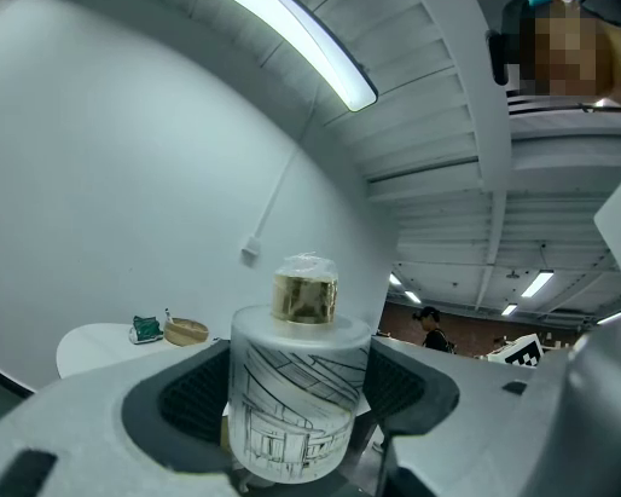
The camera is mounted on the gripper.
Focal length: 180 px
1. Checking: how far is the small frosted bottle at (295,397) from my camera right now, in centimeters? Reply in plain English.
The small frosted bottle at (295,397) is at a depth of 6.1 cm.
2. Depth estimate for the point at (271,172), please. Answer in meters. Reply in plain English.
Seen from the camera, the point at (271,172) lies at a depth of 1.107 m.
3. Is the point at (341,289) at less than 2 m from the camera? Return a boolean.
true
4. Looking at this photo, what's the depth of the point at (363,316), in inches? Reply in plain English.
Seen from the camera, the point at (363,316) lies at a depth of 71.0 in.
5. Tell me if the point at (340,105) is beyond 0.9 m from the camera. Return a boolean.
true
